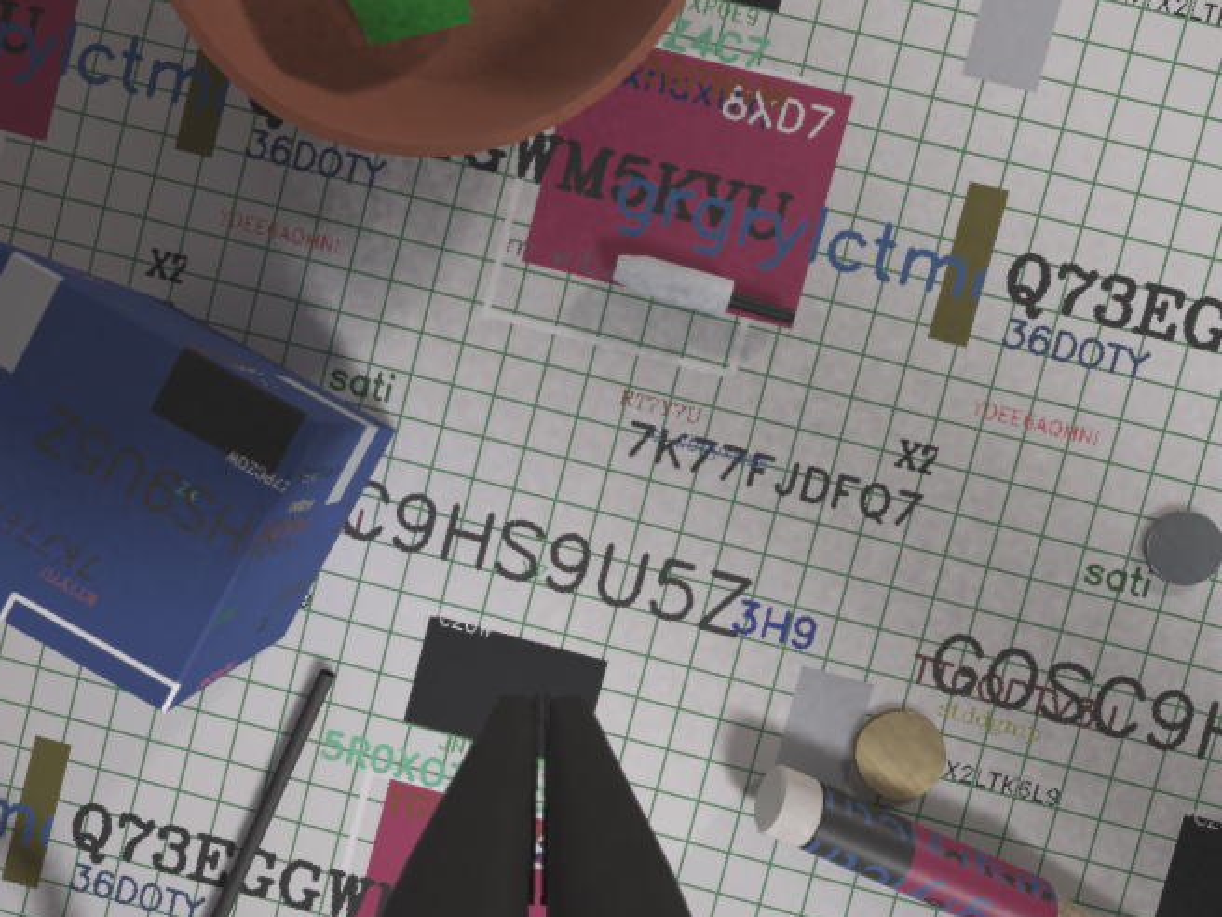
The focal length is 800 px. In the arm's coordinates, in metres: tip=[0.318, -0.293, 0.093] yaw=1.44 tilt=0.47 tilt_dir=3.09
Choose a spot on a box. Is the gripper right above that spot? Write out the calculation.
Box: at (118, 478)
Spot straight below the gripper: (556, 604)
Offset right in the image: about -0.085 m
Offset up in the image: about 0.034 m
Image right, in the arm's axes = (cos(yaw), sin(yaw)) = (cos(1.44), sin(1.44)) = (0.130, 0.991)
Image up, in the arm's axes = (-sin(yaw), cos(yaw)) = (-0.991, 0.130)
Move = offset right * image right + offset up * image up = -0.085 * (0.130, 0.991) + 0.034 * (-0.991, 0.130) = (-0.045, -0.080) m
Goal = tip + move = (0.318, -0.293) + (-0.045, -0.080) = (0.273, -0.373) m
Length of the move = sqrt((-0.045)^2 + (-0.080)^2) = 0.092 m
Lined up (within 0.02 m)? 0.092 >= 0.02, so no
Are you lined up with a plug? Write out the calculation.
Plug: at (692, 287)
Spot straight below the gripper: (556, 604)
Offset right in the image: about 0.033 m
Offset up in the image: about 0.085 m
Image right, in the arm's axes = (cos(yaw), sin(yaw)) = (cos(1.44), sin(1.44)) = (0.130, 0.991)
Image up, in the arm's axes = (-sin(yaw), cos(yaw)) = (-0.991, 0.130)
Move = offset right * image right + offset up * image up = 0.033 * (0.130, 0.991) + 0.085 * (-0.991, 0.130) = (-0.080, 0.044) m
Goal = tip + move = (0.318, -0.293) + (-0.080, 0.044) = (0.238, -0.249) m
Length of the move = sqrt((-0.080)^2 + 0.044^2) = 0.091 m
Lined up (within 0.02 m)? 0.091 >= 0.02, so no
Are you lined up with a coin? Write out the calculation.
Coin: at (898, 753)
Spot straight below the gripper: (556, 604)
Offset right in the image: about 0.094 m
Offset up in the image: about -0.037 m
Image right, in the arm's axes = (cos(yaw), sin(yaw)) = (cos(1.44), sin(1.44)) = (0.130, 0.991)
Image up, in the arm's axes = (-sin(yaw), cos(yaw)) = (-0.991, 0.130)
Move = offset right * image right + offset up * image up = 0.094 * (0.130, 0.991) + (-0.037) * (-0.991, 0.130) = (0.049, 0.088) m
Goal = tip + move = (0.318, -0.293) + (0.049, 0.088) = (0.367, -0.205) m
Length of the move = sqrt(0.049^2 + 0.088^2) = 0.101 m
Lined up (within 0.02 m)? 0.101 >= 0.02, so no
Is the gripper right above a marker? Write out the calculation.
Marker: at (936, 869)
Spot straight below the gripper: (556, 604)
Offset right in the image: about 0.098 m
Offset up in the image: about -0.061 m
Image right, in the arm's axes = (cos(yaw), sin(yaw)) = (cos(1.44), sin(1.44)) = (0.130, 0.991)
Image up, in the arm's axes = (-sin(yaw), cos(yaw)) = (-0.991, 0.130)
Move = offset right * image right + offset up * image up = 0.098 * (0.130, 0.991) + (-0.061) * (-0.991, 0.130) = (0.073, 0.089) m
Goal = tip + move = (0.318, -0.293) + (0.073, 0.089) = (0.391, -0.204) m
Length of the move = sqrt(0.073^2 + 0.089^2) = 0.115 m
Lined up (within 0.02 m)? 0.115 >= 0.02, so no
